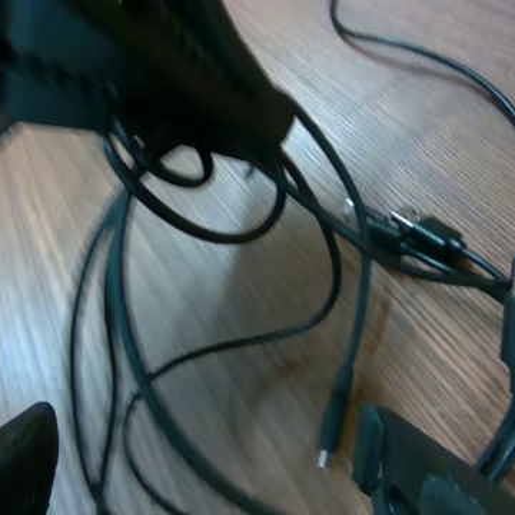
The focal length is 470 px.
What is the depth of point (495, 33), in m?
0.249
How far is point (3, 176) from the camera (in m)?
0.354
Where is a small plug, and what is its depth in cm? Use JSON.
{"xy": [336, 408], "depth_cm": 19.3}
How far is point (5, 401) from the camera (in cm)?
26.2
